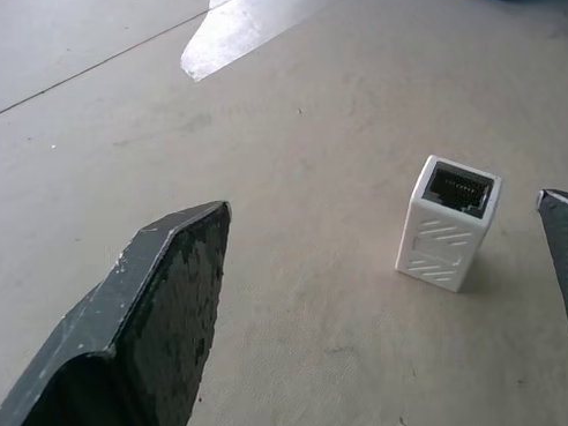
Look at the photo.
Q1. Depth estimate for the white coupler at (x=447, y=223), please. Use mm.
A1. The camera is 114 mm from the white coupler at (x=447, y=223).

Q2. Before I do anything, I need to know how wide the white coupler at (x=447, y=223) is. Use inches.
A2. I'd estimate 0.8 in.

